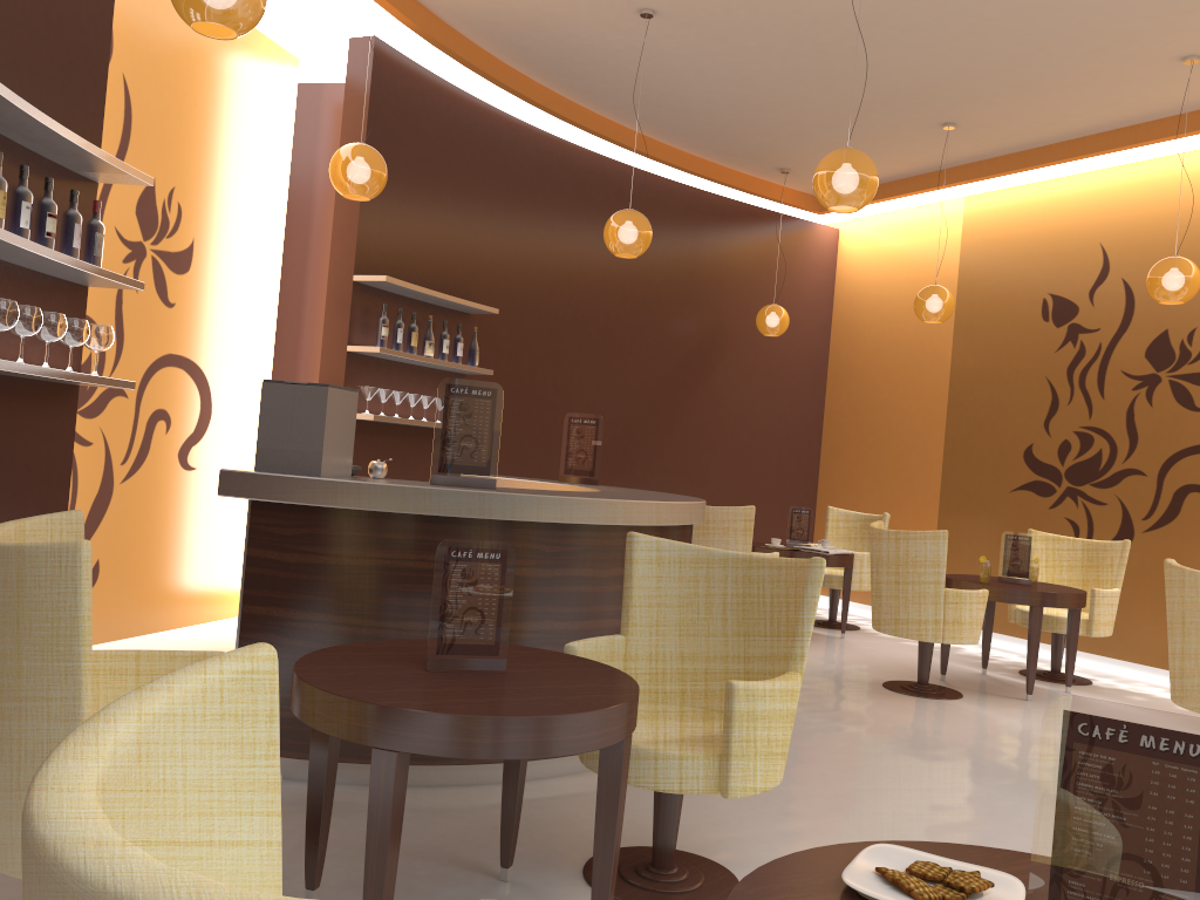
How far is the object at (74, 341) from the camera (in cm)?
415.0
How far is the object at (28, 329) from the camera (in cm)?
381.2
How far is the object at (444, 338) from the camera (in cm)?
724.0
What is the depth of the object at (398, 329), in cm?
679.5
